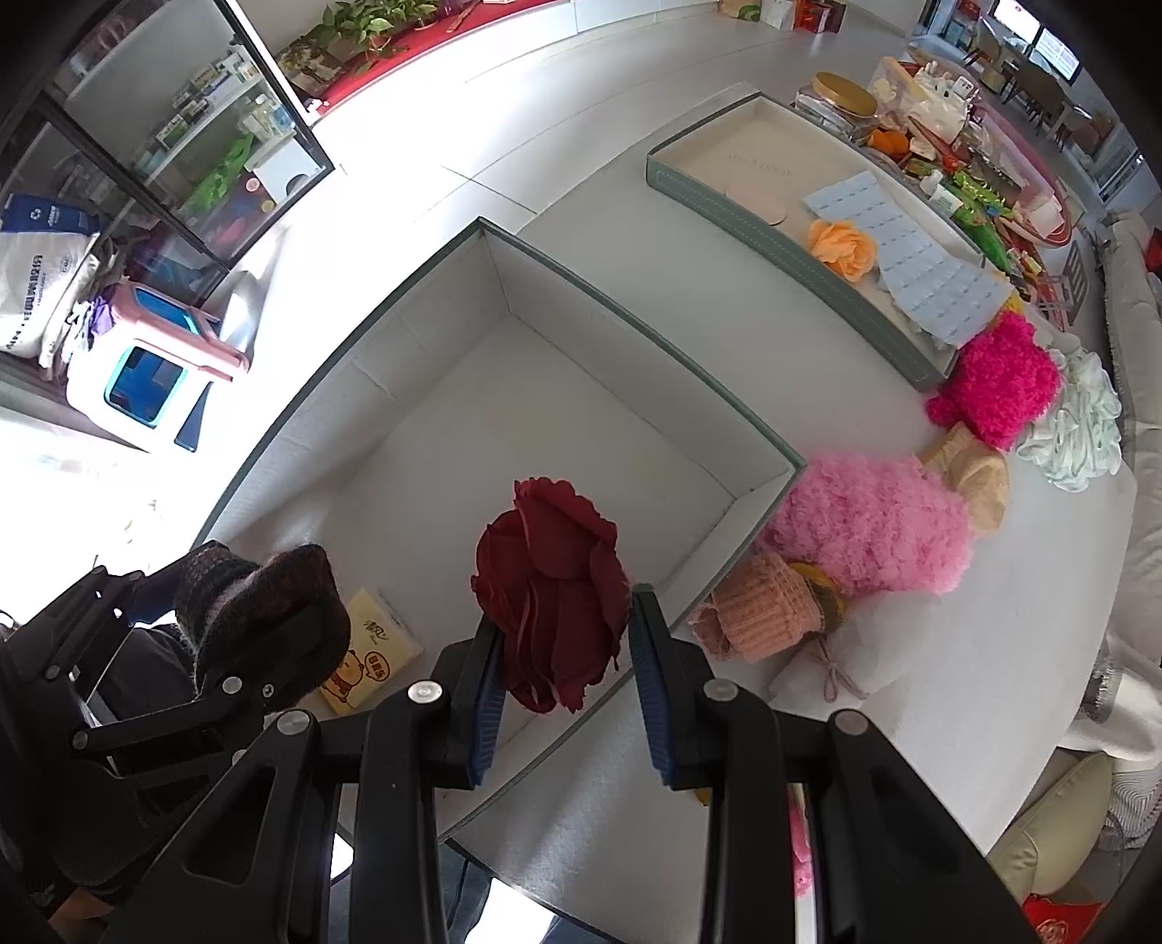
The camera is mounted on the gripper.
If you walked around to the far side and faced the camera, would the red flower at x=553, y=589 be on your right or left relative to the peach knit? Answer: Right.
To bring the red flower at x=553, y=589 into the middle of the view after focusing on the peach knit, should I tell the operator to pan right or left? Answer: Left.
